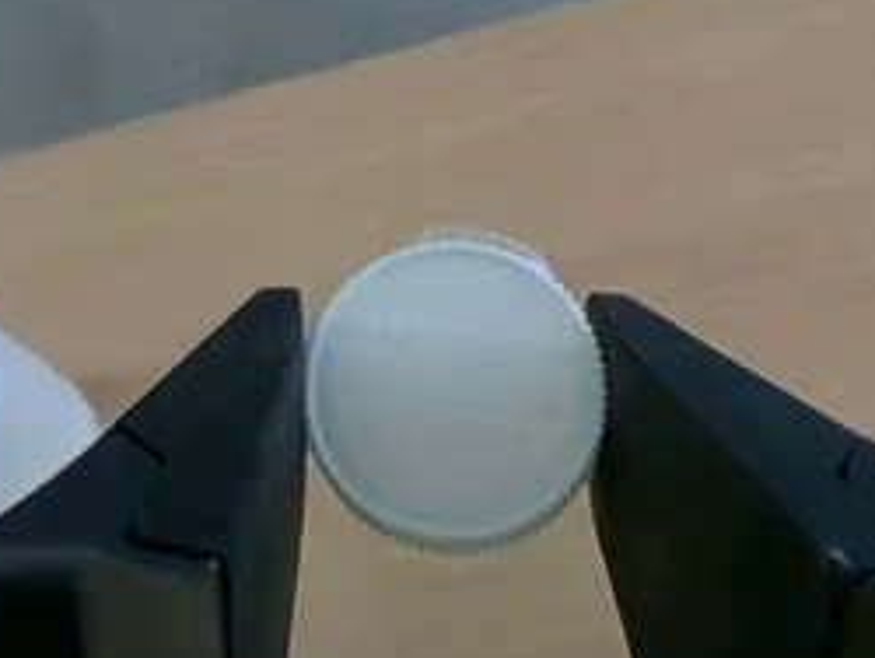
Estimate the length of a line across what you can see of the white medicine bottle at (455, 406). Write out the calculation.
Actual span ≈ 2.8 cm
Edges: (455, 232), (455, 551)
Span in pixels = 551 - 232 = 319 px
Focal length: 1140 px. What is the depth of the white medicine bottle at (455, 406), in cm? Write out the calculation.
Distance from the camera = focal length × actual span / span in pixels = 1140 × 2.8 / 319 = 10.0 cm
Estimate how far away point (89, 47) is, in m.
1.463
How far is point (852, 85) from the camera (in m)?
0.187
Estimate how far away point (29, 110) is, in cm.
143.2
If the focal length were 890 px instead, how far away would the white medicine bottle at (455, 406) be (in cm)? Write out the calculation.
Distance from the camera = focal length × actual span / span in pixels = 890 × 2.8 / 319 = 7.8 cm
